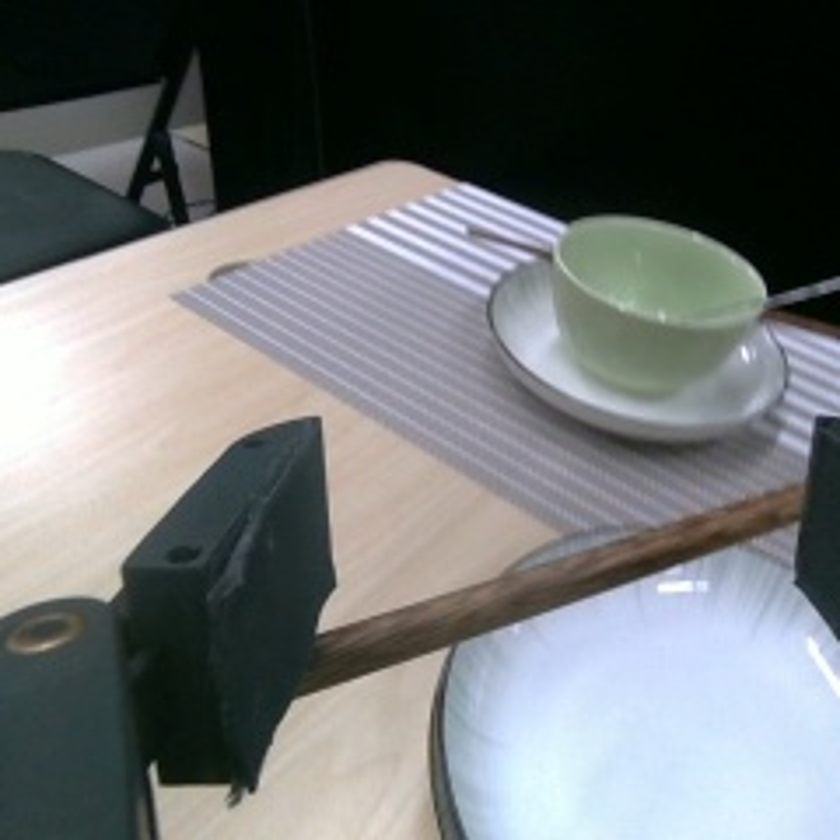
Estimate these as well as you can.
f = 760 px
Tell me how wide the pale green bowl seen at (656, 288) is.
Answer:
Close to 104mm.
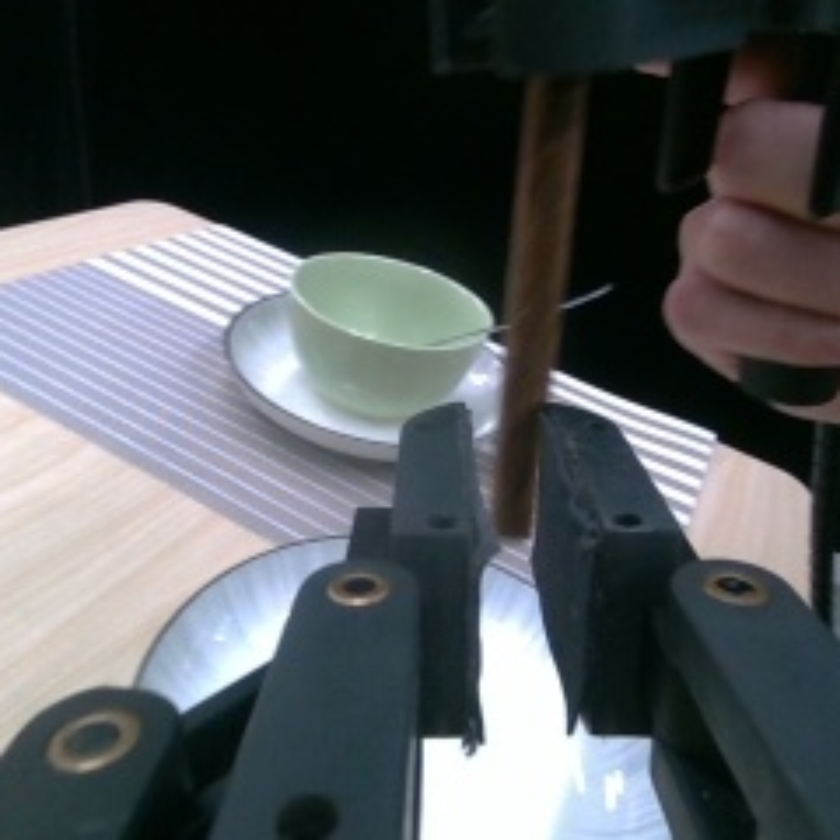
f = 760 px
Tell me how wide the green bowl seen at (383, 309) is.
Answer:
Close to 101mm.
